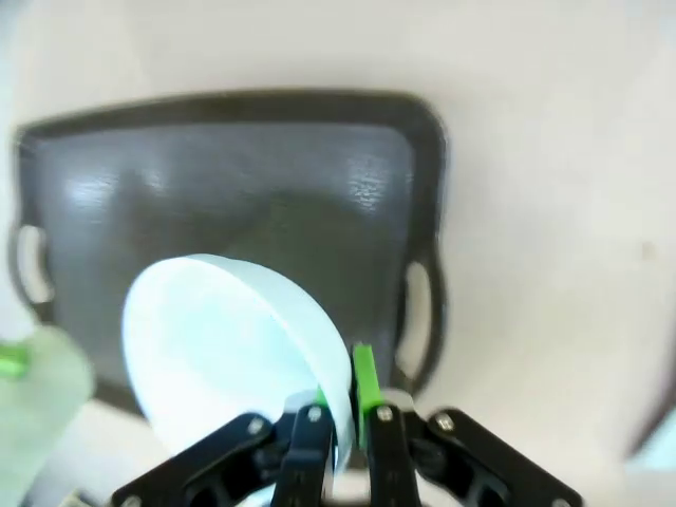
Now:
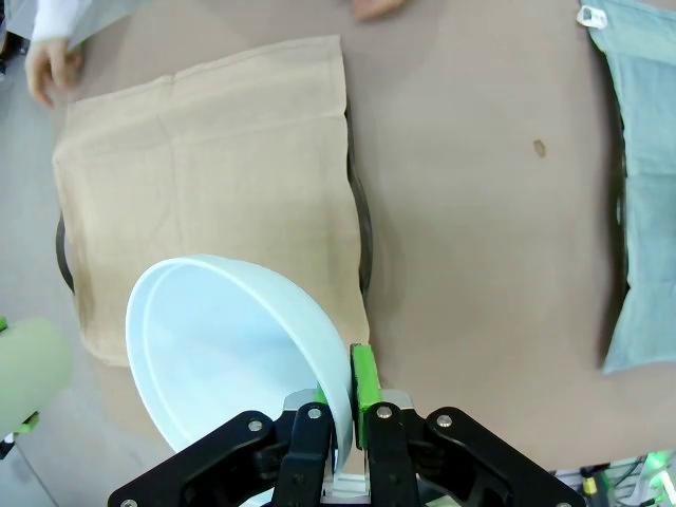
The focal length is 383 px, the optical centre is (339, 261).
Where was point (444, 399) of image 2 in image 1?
hidden
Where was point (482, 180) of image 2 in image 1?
[577, 277]
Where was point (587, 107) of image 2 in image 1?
out of view
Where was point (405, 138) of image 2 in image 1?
[500, 209]
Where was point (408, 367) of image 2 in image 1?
hidden
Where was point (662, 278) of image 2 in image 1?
out of view
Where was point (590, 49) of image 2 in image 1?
out of view
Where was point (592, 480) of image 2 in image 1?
out of view
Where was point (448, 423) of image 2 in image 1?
on the gripper
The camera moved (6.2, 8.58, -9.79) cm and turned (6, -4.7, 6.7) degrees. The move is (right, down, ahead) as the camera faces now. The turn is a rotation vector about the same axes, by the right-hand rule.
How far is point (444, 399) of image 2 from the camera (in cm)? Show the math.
In image 1: hidden, so can't triangulate
Depth ≈ 36.8 cm
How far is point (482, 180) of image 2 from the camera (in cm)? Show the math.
In image 1: (577, 277)
Lens distortion: too large to triangulate
Depth ≈ 31.6 cm
